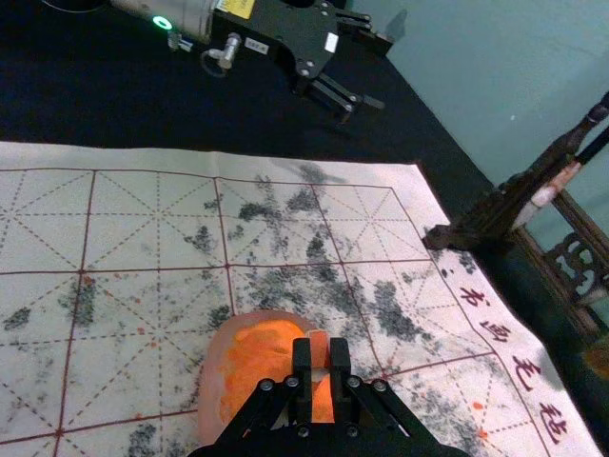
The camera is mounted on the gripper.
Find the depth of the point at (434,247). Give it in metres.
0.365 metres

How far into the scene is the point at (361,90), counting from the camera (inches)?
22.4 inches

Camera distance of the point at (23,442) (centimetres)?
18.5 centimetres

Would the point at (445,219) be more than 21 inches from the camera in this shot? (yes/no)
no

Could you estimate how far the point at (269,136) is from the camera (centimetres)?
41.9 centimetres

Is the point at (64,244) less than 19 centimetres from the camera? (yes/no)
no

